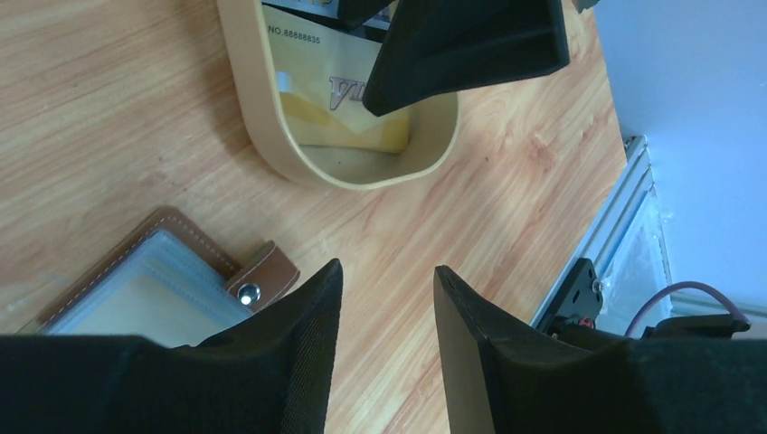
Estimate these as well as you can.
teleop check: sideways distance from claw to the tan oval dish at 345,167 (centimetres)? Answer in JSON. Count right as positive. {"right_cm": -2.3}
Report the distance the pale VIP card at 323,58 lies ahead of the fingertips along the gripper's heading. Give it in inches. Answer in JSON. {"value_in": 3.6}
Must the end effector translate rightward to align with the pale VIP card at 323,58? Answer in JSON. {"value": false}
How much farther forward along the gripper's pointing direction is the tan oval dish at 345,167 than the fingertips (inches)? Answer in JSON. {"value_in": 2.5}
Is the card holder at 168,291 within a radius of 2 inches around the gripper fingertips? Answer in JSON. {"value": false}
